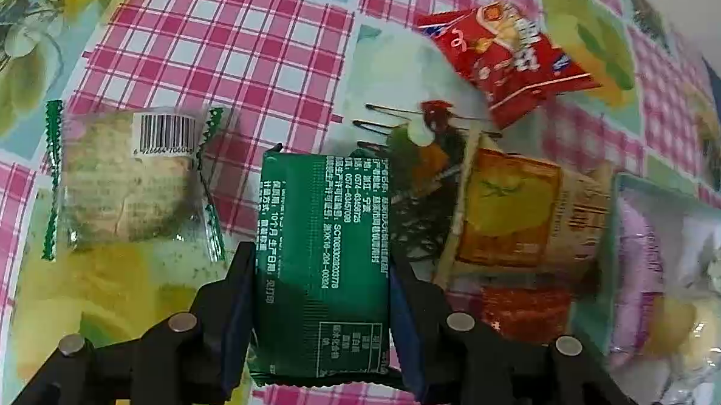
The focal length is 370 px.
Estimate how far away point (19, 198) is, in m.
0.127
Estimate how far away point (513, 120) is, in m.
0.143
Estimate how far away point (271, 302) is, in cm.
10.0
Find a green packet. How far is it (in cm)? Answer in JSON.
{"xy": [323, 215], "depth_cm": 10.7}
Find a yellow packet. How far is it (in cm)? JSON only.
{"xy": [529, 221], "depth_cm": 13.4}
